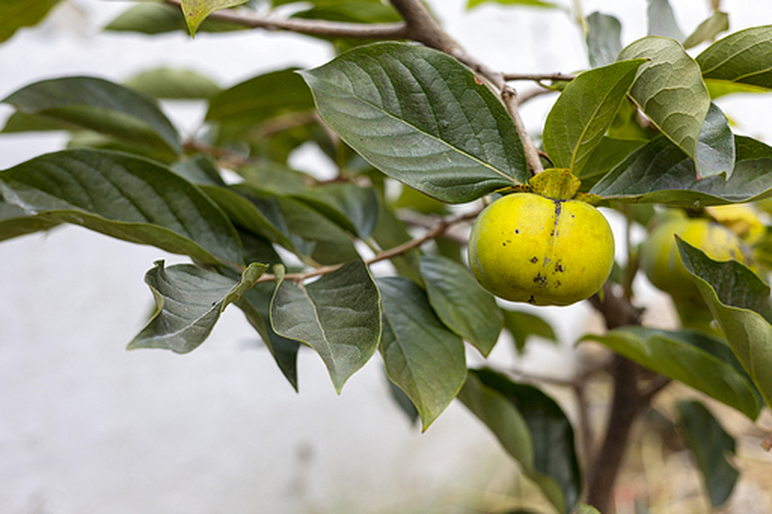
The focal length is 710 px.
Prompt: Across, is the yellow-green persimmon at <542, 249> bigger than 10 centimetres?
Response: no

Prompt: Hey, how wide's the green leaf at <419, 121>? Answer in a sentence.
Response: To fit around the green leaf at <419, 121>, the fingers should spread 5.7 centimetres.

Prompt: Could you estimate how far the yellow-green persimmon at <542, 249> is from the camera? Answer in a sentence.
Response: The image puts the yellow-green persimmon at <542, 249> at a depth of 28.2 centimetres.

Prompt: Please report the distance between the lens and the green leaf at <419, 121>. Answer in a sentence.
Response: The range from the camera to the green leaf at <419, 121> is 31.4 centimetres.

